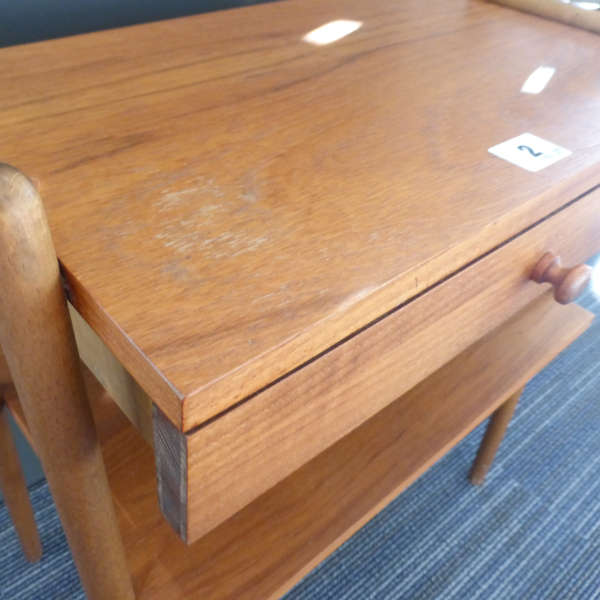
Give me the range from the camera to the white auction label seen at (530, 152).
23.5 inches
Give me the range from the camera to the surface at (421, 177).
22.4 inches
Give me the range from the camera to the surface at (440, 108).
25.5 inches
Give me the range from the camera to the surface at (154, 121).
24.2 inches
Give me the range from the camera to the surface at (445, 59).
28.5 inches
